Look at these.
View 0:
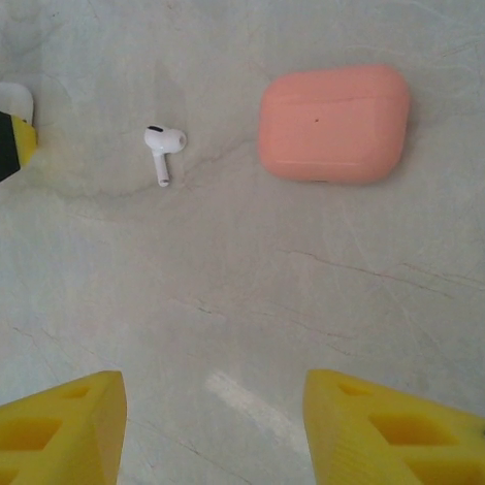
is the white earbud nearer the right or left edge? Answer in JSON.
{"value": "left"}

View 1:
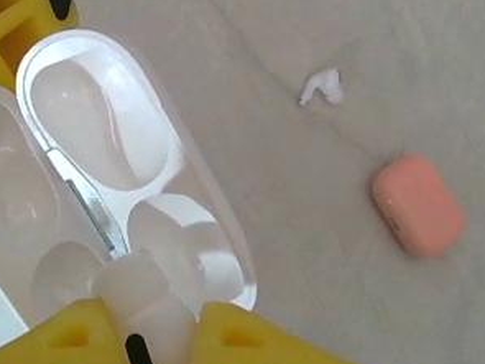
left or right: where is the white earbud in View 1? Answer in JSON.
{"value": "left"}

